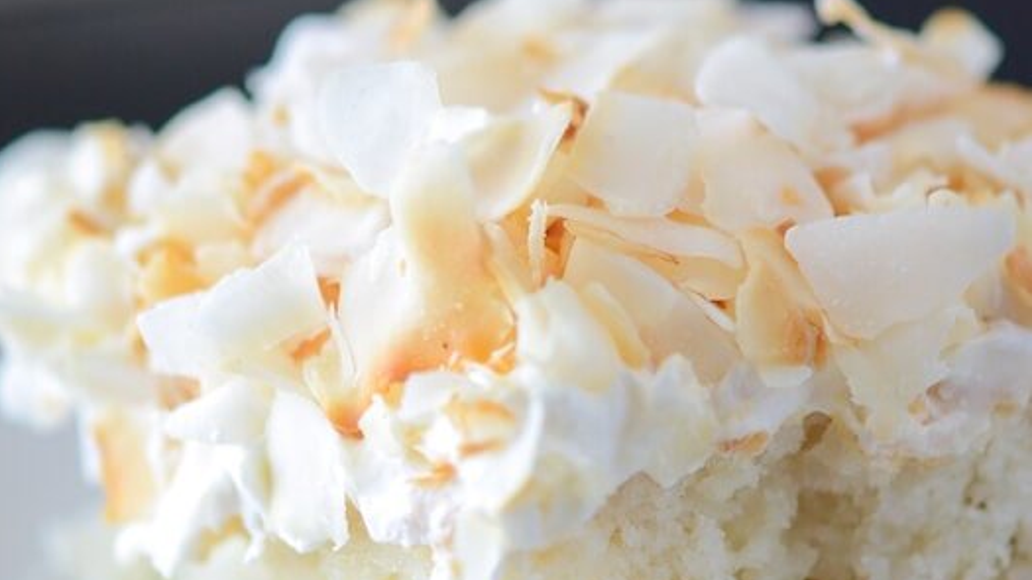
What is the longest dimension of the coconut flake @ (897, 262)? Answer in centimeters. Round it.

2 cm

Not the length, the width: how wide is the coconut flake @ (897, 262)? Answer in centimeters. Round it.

1 cm

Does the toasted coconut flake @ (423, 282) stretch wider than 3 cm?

No

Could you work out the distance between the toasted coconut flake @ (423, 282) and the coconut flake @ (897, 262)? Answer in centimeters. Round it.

4 cm

